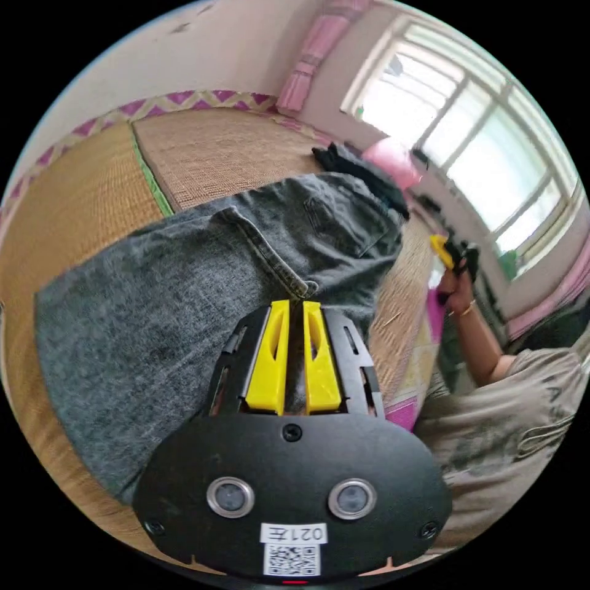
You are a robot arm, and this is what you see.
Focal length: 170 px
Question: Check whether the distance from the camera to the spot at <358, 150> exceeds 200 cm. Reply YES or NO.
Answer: NO

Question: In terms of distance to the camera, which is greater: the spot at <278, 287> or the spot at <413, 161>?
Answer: the spot at <413, 161>

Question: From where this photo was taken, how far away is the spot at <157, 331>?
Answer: 12.6 cm

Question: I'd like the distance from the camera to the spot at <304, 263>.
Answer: 23.0 cm

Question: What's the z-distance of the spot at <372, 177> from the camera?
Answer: 46.5 cm

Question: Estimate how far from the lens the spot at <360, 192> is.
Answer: 34.5 cm

